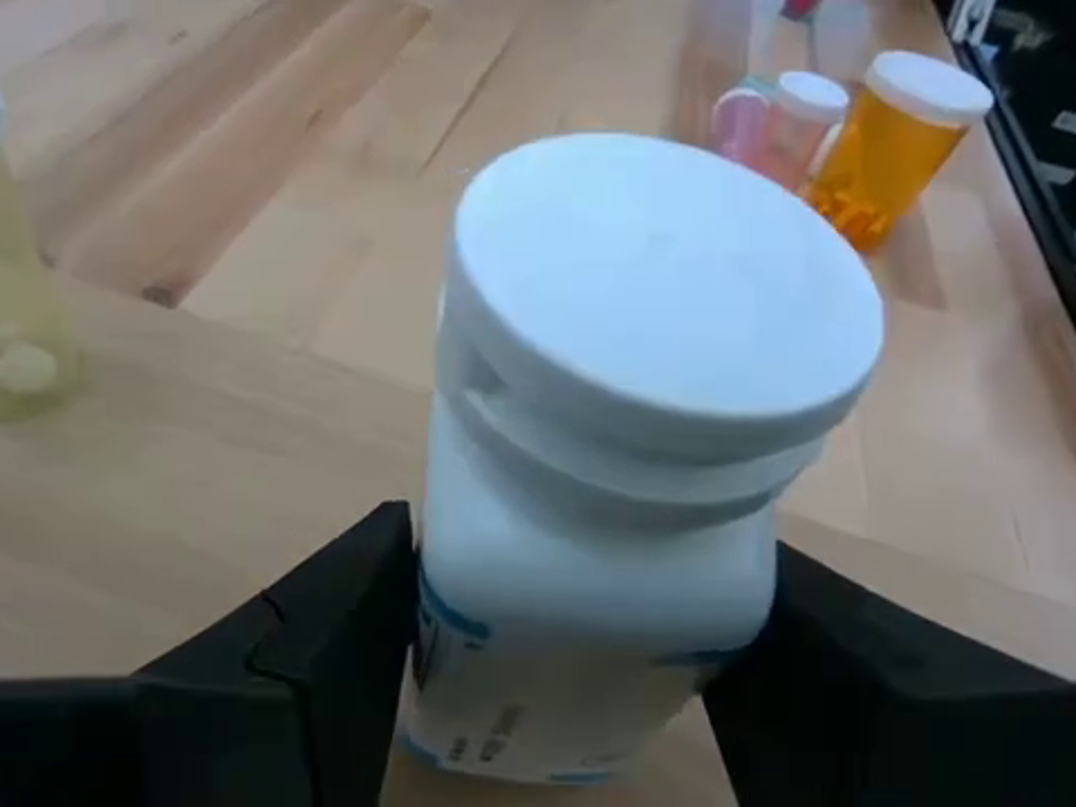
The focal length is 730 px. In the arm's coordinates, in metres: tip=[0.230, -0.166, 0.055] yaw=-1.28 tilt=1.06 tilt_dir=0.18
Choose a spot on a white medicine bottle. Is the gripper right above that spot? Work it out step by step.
White medicine bottle: at (633, 474)
Going straight down, the gripper lands at: (538, 537)
Error right in the picture ≈ -0.005 m (measured parallel to the ground, though from here the point appears right of the landing spot)
Error up in the picture ≈ -0.019 m (measured parallel to the ground, though from here the point appears above the landing spot)
Picture right, in the arm's axes = (cos(yaw), sin(yaw)) = (cos(-1.28), sin(-1.28)) = (0.287, -0.958)
Picture up, in the arm's axes = (-sin(yaw), cos(yaw)) = (0.958, 0.287)
Move = error right × picture right + error up × picture up = -0.005 × (0.287, -0.958) + (-0.019) × (0.958, 0.287) = (-0.020, -0.001) m
New position = tip + move = (0.230, -0.166) + (-0.020, -0.001) = (0.210, -0.167) m
Length of the move = √((-0.020)² + (-0.001)²) = 0.02002 m
Lined up (within 0.02 m)? 0.02002 ≥ 0.02, so no
